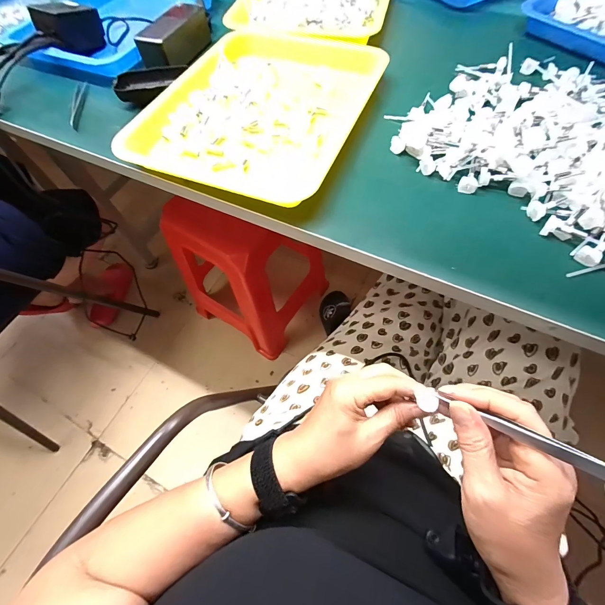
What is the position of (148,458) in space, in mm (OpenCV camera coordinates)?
(-174, 177, 351)

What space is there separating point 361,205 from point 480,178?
13.3cm

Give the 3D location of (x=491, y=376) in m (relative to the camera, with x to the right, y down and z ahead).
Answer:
(0.253, 0.099, 0.415)

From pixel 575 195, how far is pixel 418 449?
0.34m

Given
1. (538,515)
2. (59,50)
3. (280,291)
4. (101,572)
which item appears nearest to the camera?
(538,515)

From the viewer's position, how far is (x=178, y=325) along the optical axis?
3.666 feet

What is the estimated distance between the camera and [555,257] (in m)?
0.30

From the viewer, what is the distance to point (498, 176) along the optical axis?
1.107ft

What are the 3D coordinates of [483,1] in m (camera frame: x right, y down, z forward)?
(0.320, -0.533, 0.549)

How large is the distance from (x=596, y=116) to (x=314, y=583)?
0.53 meters

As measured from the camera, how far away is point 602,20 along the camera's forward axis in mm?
458

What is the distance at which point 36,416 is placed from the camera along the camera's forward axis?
3.289 feet

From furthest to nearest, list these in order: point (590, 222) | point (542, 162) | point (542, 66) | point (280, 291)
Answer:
point (280, 291), point (542, 66), point (542, 162), point (590, 222)

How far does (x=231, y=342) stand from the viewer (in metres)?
1.07

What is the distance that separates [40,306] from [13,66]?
0.78 metres

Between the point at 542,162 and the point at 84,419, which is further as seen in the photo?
the point at 84,419

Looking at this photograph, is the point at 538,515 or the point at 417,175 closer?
the point at 538,515

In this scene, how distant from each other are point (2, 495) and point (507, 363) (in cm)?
137.1

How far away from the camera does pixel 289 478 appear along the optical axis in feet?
0.84

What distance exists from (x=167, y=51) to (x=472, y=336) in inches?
24.60

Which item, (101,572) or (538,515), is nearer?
(538,515)

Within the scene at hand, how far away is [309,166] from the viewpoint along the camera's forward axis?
362mm

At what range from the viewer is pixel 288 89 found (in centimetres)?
44.9
